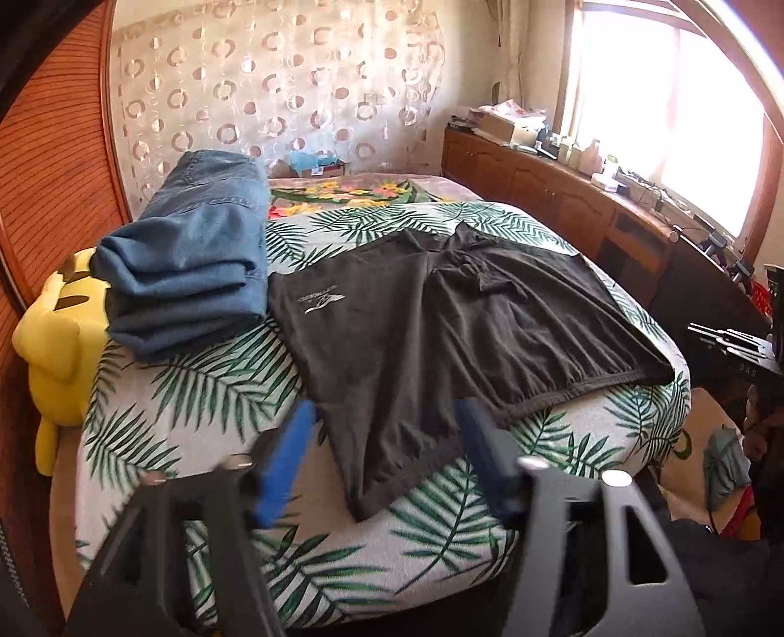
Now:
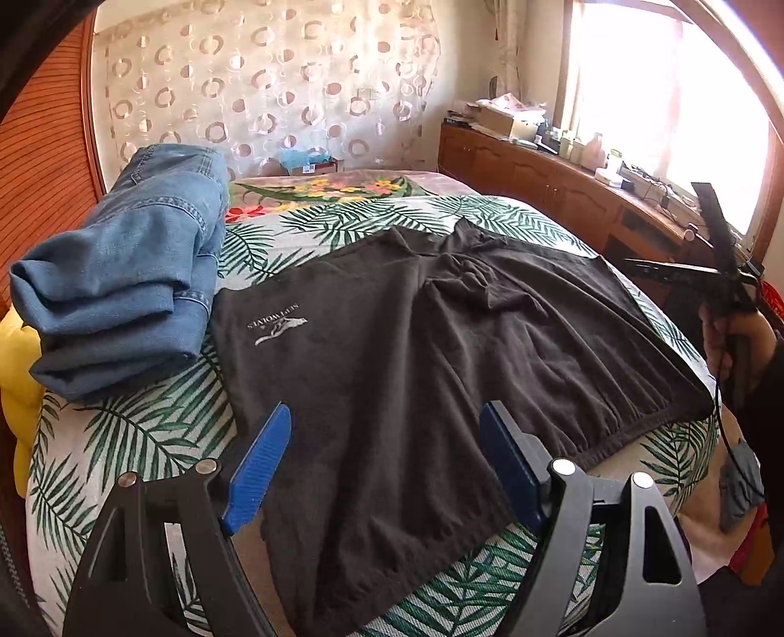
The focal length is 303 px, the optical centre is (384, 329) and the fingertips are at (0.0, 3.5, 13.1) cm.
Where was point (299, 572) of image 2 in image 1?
[354, 452]
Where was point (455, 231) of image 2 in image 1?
[456, 232]
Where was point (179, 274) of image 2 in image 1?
[252, 256]
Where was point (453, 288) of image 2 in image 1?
[454, 275]
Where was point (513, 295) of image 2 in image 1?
[499, 281]
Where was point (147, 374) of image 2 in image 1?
[217, 333]
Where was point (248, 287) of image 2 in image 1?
[293, 272]
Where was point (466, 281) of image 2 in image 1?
[464, 270]
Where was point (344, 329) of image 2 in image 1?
[373, 302]
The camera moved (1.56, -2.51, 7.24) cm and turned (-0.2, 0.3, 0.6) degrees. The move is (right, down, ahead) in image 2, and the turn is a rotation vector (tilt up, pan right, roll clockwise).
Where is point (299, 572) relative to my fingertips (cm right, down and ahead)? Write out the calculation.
In image 1: (354, 452)
Lens distortion: too large to triangulate
Estimated depth ≈ 9.3 cm
Right of the camera ≈ -3.6 cm
Down from the camera ≈ 10.2 cm
From the fingertips = (right, down, depth) − fingertips = (-3.6, 10.2, 9.3) − (0.0, 3.5, 13.1) = (-3.6, 6.7, -3.8) cm
Is that point where the fingertips would close? no
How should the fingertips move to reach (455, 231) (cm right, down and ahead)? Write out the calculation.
In image 1: (456, 232)
Lens distortion: small
With the camera's turn undone = (456, 232) rotated by (0.2, -0.3, -0.6) degrees = (453, 230)
Disparity in x = 453 − 455 = -2 px, too small to triangulate
Estimated depth ≈ 30.9 cm
Right of the camera ≈ 7.6 cm
Down from the camera ≈ -10.6 cm
From the fingertips = (right, down, depth) − fingertips = (7.6, -10.6, 30.9) − (0.0, 3.5, 13.1) = (7.6, -14.1, 17.8) cm
Is that point where the fingertips would close? no
